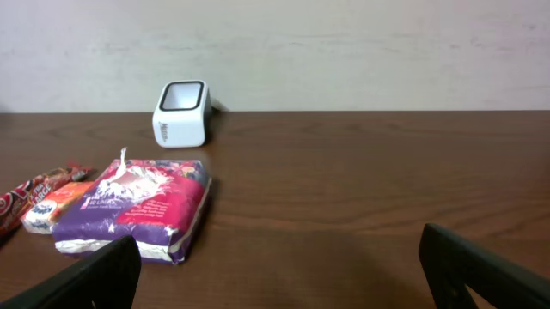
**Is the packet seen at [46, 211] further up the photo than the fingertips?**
Yes

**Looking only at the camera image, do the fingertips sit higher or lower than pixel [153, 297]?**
Higher

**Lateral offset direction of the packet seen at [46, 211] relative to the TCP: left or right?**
Left

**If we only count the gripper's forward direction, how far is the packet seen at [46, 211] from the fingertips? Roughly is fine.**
18 cm

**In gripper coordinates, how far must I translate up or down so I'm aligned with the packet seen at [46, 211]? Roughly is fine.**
12 cm down

